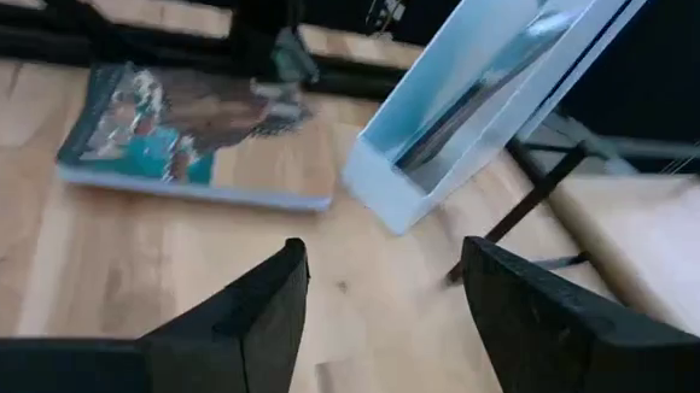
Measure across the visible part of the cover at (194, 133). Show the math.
Real size: about 21.9 cm
Endpoints: (79, 120), (330, 149)
Apparent size = sqrt((330 - 79)^2 + (149 - 120)^2) = 253 px
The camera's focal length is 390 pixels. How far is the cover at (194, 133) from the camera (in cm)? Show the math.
Distance from the camera = focal length * real size / apparent size = 390 * 21.9 / 253 = 33.8 cm
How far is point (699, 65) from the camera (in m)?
2.11
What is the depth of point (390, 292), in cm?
34.2
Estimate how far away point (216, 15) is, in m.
0.56
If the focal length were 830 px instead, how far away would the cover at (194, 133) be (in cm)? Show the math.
Distance from the camera = focal length * real size / apparent size = 830 * 21.9 / 253 = 71.8 cm
